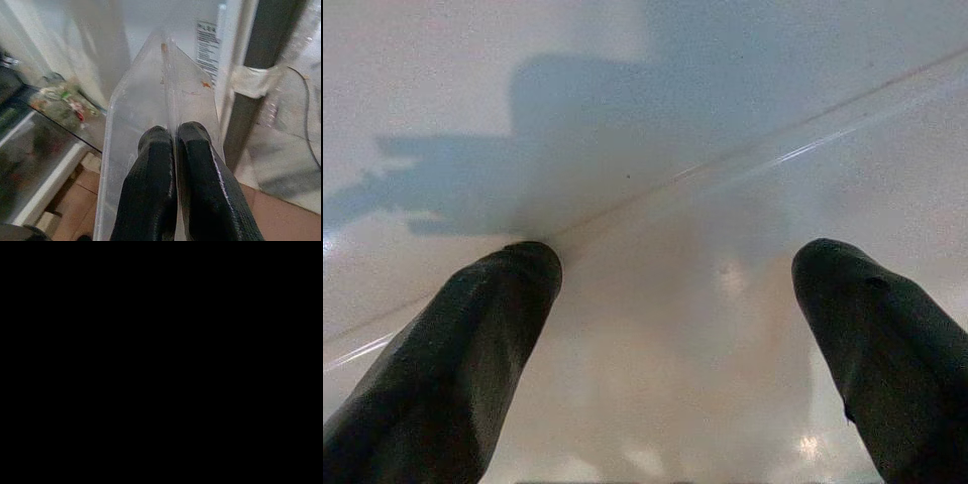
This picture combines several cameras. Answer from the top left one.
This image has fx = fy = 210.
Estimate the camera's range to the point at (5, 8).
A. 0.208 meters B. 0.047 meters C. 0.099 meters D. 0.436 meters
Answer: D. 0.436 meters
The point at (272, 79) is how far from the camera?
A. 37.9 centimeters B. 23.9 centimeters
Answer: B. 23.9 centimeters
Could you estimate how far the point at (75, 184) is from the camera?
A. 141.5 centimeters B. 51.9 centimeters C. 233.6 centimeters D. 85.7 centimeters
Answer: D. 85.7 centimeters
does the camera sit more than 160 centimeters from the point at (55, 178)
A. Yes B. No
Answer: B. No
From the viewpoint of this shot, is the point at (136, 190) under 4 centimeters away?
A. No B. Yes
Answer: A. No
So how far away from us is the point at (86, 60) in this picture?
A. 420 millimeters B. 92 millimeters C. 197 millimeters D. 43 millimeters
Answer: A. 420 millimeters
